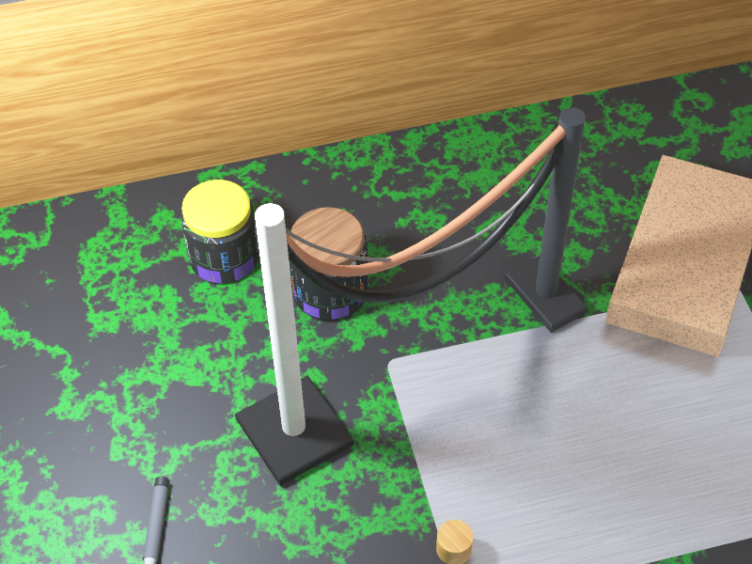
Is the point at [581, 132] nearer the camera than the point at [545, 115], or is it the reverse?
Answer: The point at [581, 132].
Let me know the depth of the cylinder near [454, 541].
Answer: 139 centimeters.
I'd like to know the distance between the marker near [156, 520] and the cylinder near [454, 541].
Answer: 31 centimeters.
